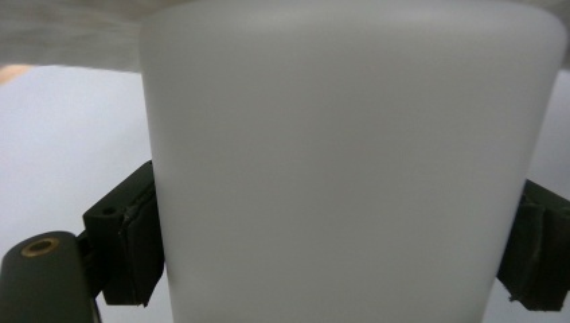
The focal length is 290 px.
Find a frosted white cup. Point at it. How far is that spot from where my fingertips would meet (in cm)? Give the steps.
Where the fingertips would meet: pixel (310, 166), depth ≈ 11.2 cm
Frosted white cup: pixel (350, 162), depth ≈ 5.1 cm
Ahead = object depth − fingertip depth = 5.1 − 11.2 = -6.1 cm
Right of the fingertips ≈ 0.2 cm
Down from the fingertips ≈ -0.2 cm
Total distance = √(ahead² + right² + down²) = √((-6.1)² + 0.2² + (-0.2)²) = 6.1 cm
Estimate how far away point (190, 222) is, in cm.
6.2
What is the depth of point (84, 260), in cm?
6.3
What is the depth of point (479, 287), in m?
0.07
